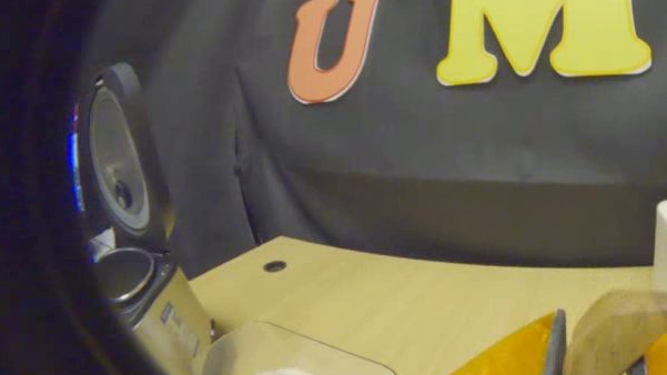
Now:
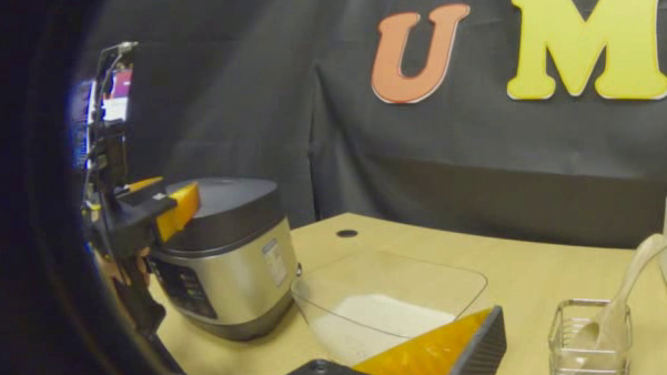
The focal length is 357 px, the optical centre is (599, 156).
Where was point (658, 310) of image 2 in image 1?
hidden
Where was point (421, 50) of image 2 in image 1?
[338, 35]
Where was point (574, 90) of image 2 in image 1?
[522, 68]
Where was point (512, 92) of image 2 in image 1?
[443, 77]
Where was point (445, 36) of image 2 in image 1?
[365, 15]
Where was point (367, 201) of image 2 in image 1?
[302, 221]
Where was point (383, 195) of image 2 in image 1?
[314, 215]
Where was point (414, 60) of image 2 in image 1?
[331, 48]
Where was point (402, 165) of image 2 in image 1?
[327, 179]
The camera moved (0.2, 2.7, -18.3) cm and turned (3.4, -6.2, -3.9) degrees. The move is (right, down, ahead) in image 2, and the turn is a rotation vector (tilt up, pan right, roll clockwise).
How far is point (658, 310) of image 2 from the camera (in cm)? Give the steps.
Match in image 1: hidden, so can't triangulate
Depth by eye ≈ 47.8 cm
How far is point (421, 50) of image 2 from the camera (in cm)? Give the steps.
Match in image 1: (338, 35)
Lens distortion: too large to triangulate
Depth by eye ≈ 83.4 cm
